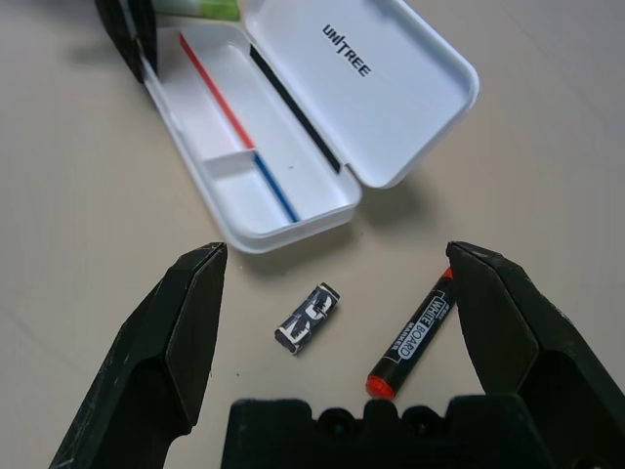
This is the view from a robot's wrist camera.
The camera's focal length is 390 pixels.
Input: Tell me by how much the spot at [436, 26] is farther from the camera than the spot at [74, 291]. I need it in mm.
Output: 229 millimeters
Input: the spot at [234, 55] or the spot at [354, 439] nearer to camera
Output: the spot at [354, 439]
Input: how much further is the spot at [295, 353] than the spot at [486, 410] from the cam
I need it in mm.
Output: 156 millimeters
